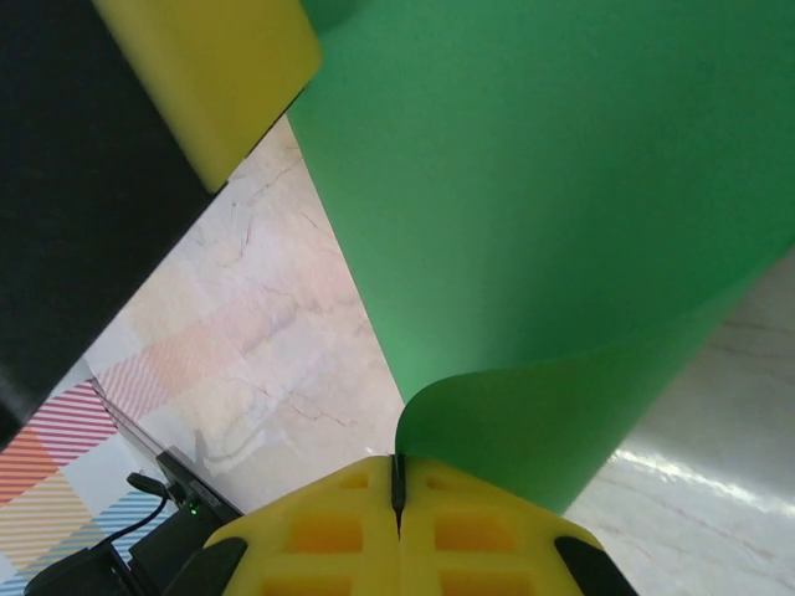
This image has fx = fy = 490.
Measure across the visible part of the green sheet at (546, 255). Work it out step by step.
True size ≈ 8.5 cm
Edges: (345, 255), (779, 255)
Apparent size = 779 - 345 = 434 px
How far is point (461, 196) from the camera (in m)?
0.091
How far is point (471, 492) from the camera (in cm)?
7.5
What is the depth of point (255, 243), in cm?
15.2
